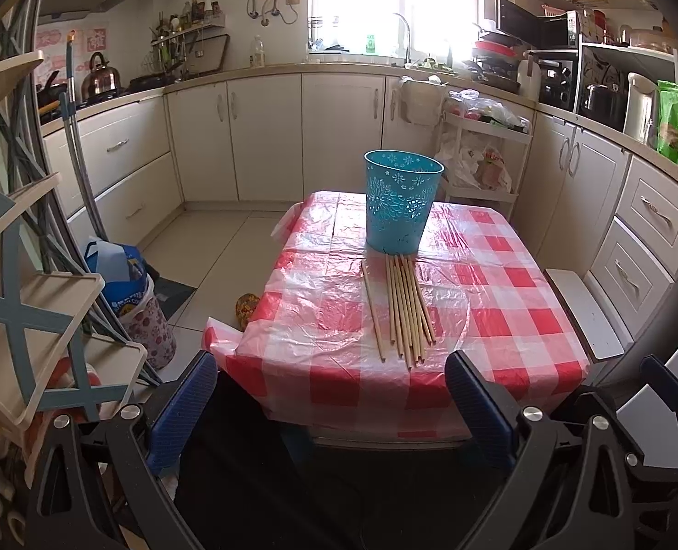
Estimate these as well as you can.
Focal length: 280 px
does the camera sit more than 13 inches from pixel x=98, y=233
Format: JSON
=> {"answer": true}
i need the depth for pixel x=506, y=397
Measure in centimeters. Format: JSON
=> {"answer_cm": 7.6}
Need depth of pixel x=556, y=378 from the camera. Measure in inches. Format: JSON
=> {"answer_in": 11.1}
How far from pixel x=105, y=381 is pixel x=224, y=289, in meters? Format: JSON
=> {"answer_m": 0.711}
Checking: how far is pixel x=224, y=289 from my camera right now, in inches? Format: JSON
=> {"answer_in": 40.6}
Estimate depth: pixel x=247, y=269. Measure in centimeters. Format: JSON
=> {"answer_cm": 113.3}
